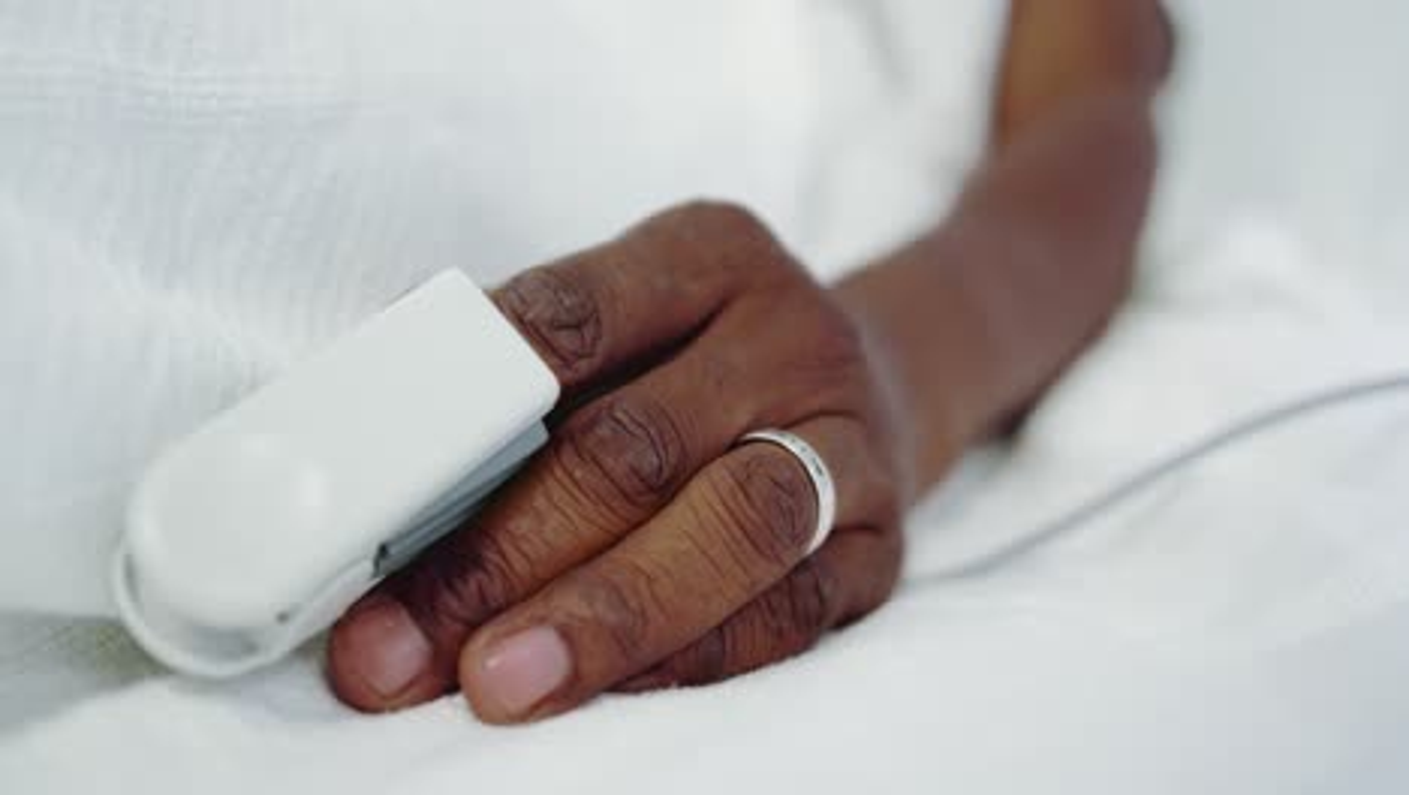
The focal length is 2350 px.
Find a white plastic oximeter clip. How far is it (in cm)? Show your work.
Location: (326, 480)
Edges: (130, 630), (519, 335)
Size in pixels = sqrt((519 - 130)^2 + (630 - 335)^2) = 488 px
Real size: about 5.9 cm
Distance = focal length * real size / size in pixels = 2350 * 5.9 / 488 = 28.4 cm
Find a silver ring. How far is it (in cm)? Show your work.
Location: (811, 474)
Edges: (775, 429), (829, 534)
Size in pixels = sqrt((829 - 775)^2 + (534 - 429)^2) = 118 px
Real size: about 1.7 cm
Distance = focal length * real size / size in pixels = 2350 * 1.7 / 118 = 33.9 cm
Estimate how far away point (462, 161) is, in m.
0.350
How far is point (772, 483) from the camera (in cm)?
33.6
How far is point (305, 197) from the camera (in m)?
0.322
